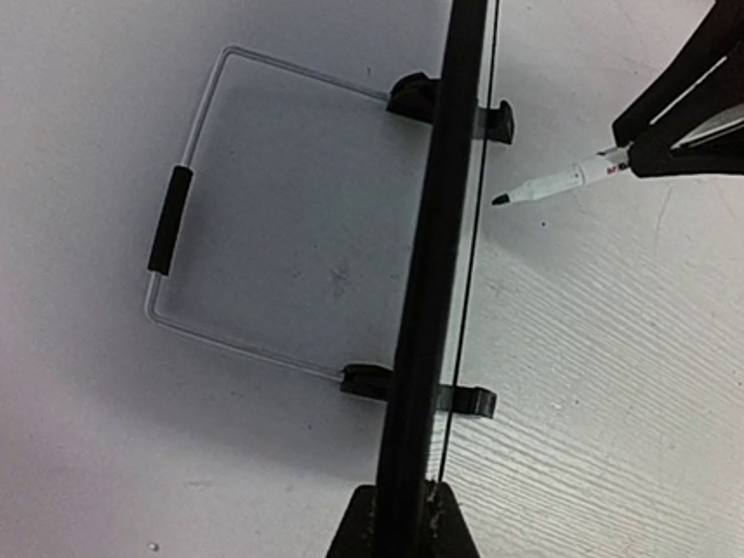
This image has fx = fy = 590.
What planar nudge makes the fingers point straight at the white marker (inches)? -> Pointing the fingers straight at the white marker calls for a shift of 2.8 in to the right and 0.3 in up.
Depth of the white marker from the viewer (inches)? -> The camera's distance to the white marker comes out to 8.4 in.
